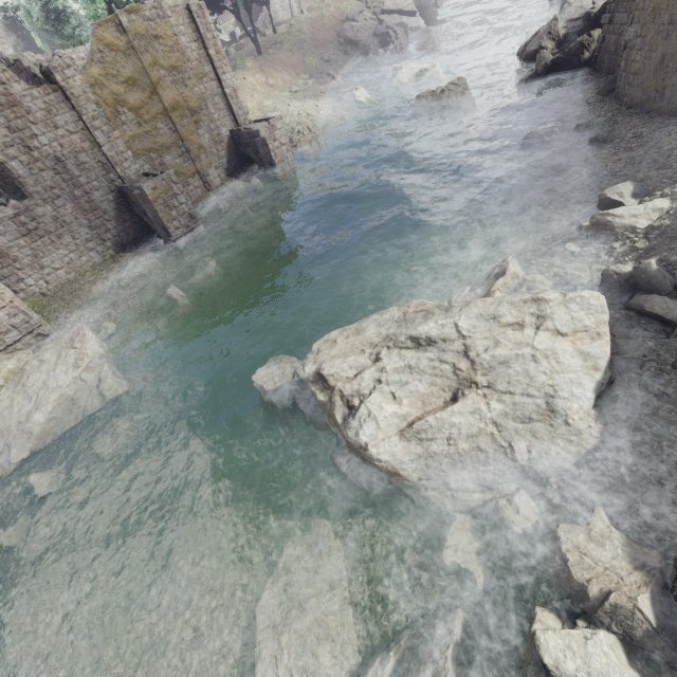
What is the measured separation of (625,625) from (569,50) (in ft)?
91.9

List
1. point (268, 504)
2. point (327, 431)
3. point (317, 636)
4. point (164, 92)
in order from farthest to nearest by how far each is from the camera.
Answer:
point (164, 92) > point (327, 431) > point (268, 504) > point (317, 636)

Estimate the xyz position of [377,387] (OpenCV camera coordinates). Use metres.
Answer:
(0.87, 1.11, 7.66)

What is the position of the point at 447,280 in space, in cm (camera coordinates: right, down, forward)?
(433, -228, 1338)

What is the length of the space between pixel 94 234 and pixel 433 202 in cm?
1901

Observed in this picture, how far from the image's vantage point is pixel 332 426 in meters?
8.95

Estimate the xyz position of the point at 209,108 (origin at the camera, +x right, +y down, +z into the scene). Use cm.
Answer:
(-871, -1559, 2294)

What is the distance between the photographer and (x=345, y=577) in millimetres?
7738

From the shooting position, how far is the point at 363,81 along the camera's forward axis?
36.9 meters

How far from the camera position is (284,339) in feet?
45.9

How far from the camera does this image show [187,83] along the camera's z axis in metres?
21.4

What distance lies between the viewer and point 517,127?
63.8 feet

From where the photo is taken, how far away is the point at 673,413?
6.70 metres

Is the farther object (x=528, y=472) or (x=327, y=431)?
(x=327, y=431)

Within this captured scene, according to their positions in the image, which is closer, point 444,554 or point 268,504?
point 444,554

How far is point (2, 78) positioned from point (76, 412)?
1543 cm

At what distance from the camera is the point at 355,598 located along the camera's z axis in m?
7.40

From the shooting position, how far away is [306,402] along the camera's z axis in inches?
386

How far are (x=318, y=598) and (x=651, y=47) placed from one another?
74.2 ft

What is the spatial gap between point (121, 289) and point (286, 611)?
17.3 m

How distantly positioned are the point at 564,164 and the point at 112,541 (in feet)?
71.4

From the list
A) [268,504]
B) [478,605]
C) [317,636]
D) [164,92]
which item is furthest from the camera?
[164,92]

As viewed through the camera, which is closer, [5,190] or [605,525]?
[605,525]
